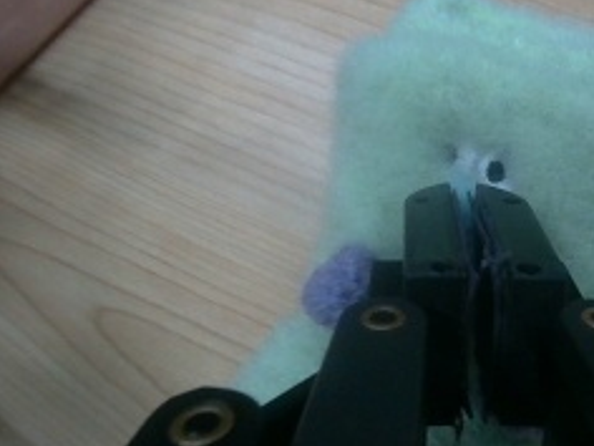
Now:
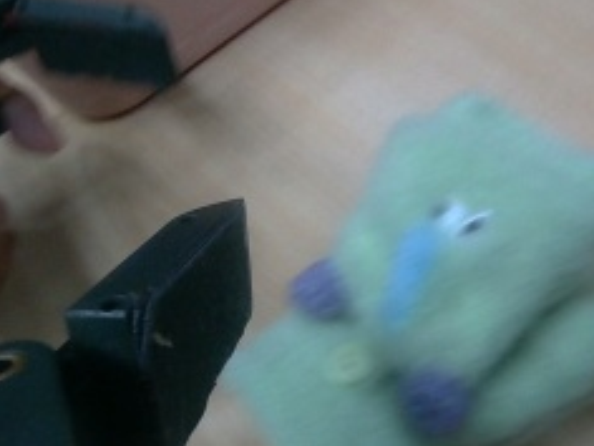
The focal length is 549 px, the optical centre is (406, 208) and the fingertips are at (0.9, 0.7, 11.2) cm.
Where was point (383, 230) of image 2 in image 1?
[389, 193]
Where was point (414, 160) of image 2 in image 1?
[394, 90]
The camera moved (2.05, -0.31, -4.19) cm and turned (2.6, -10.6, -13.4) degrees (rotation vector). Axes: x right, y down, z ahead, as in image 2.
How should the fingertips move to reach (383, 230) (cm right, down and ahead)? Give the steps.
Same point in image 1: (389, 193)
Lens distortion: small
With the camera's turn undone = (389, 193) rotated by (-2.6, 10.6, 13.4) degrees = (491, 226)
Parallax in x = 491 - 383 = 108 px
Pixels from centre = 491 - 406 = 85 px
Depth = (focal length · move right - pixels from centre · move ahead) / parallax = (549 · 2.05 - 85 · (-4.19)) / 108 = (1125.45 - (-356.15)) / 108 = 1481.6 / 108 = 13.7 cm
Right of the camera = (x - centre x) · depth / focal length = (383 - 406) · 13.7 / 549 = -0.6 cm
Down from the camera = (y - centre y) · depth / focal length = (230 - 208) · 13.7 / 549 = 0.5 cm
Offset = (right, down, depth) - fingertips = (-0.6, 0.5, 13.7) - (0.9, 0.7, 11.2) = (-1.5, -0.2, 2.5) cm
Between the fingers? no
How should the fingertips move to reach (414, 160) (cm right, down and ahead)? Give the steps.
Same point in image 1: (394, 90)
Lens distortion: small
With the camera's turn undone = (394, 90) rotated by (-2.6, 10.6, 13.4) degrees = (520, 126)
Parallax in x = 520 - 414 = 106 px
Pixels from centre = 520 - 406 = 114 px
Depth = (focal length · move right - pixels from centre · move ahead) / parallax = (549 · 2.05 - 114 · (-4.19)) / 106 = (1125.45 - (-477.66)) / 106 = 1603.11 / 106 = 15.1 cm
Right of the camera = (x - centre x) · depth / focal length = (414 - 406) · 15.1 / 549 = 0.2 cm
Down from the camera = (y - centre y) · depth / focal length = (160 - 208) · 15.1 / 549 = -1.3 cm
Offset = (right, down, depth) - fingertips = (0.2, -1.3, 15.1) - (0.9, 0.7, 11.2) = (-0.7, -2.0, 3.9) cm
Between the fingers? no
